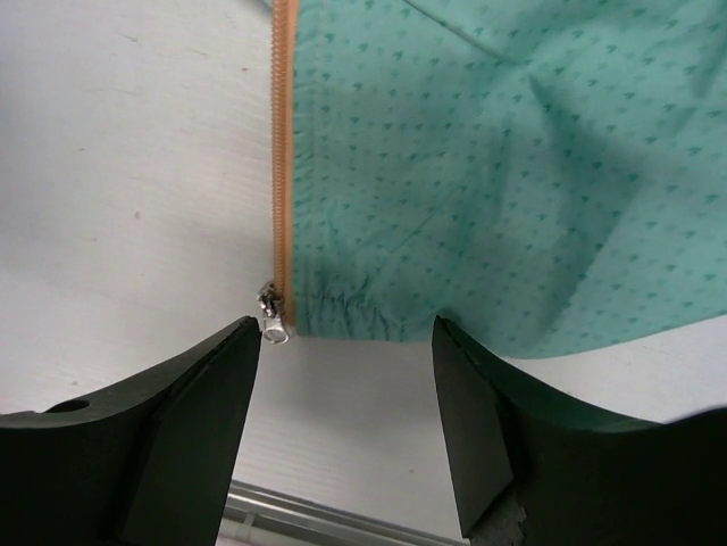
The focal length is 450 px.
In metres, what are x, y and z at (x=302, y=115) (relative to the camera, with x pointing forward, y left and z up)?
(0.133, 0.018, 0.049)

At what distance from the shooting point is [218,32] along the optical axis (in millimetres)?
142

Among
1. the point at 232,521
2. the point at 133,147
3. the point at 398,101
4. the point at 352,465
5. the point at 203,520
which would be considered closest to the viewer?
the point at 203,520

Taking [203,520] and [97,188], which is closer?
[203,520]

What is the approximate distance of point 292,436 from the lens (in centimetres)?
21.3

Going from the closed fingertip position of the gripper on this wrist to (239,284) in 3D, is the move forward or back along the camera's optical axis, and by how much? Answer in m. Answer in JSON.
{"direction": "forward", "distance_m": 0.032}

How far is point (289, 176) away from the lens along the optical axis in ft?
0.496

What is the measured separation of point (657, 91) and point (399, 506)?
20.7 cm

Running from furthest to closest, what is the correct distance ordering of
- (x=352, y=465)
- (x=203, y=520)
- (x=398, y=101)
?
1. (x=352, y=465)
2. (x=398, y=101)
3. (x=203, y=520)

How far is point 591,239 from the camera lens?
0.396 ft

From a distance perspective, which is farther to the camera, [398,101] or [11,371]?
[11,371]

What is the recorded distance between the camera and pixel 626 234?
0.378 ft

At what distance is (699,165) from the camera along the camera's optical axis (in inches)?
4.08

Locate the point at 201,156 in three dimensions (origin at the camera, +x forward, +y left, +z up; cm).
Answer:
(16.0, 5.9, 4.5)

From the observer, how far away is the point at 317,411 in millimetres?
205

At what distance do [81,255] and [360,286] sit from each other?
120 millimetres

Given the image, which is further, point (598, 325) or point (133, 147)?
point (133, 147)

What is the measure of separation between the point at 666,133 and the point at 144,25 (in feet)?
0.513

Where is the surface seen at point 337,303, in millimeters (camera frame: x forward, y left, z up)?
(169, 10, -9)

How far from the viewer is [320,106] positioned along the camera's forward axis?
12.9 centimetres

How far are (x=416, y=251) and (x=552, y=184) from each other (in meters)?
0.047

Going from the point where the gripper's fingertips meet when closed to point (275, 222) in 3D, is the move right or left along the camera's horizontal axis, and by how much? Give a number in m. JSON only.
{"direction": "left", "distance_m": 0.026}

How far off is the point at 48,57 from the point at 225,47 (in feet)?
0.210

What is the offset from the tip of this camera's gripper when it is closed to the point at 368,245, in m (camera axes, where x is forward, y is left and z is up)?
(0.005, -0.008, 0.029)

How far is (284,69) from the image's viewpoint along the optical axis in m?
0.124

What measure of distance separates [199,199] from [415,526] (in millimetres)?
192

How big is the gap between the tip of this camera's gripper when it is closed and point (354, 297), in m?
0.019
